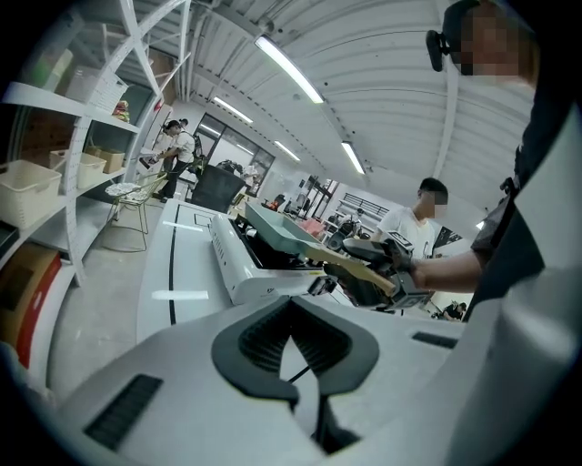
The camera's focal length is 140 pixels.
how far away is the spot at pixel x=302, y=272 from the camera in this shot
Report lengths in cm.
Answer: 28.0
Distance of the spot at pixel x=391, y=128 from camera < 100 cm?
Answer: No.
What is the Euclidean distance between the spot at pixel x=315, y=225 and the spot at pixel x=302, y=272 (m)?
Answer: 3.801
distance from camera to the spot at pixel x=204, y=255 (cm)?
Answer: 28.7
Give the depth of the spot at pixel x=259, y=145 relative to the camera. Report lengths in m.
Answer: 4.630
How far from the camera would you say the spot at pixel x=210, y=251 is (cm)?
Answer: 31.1
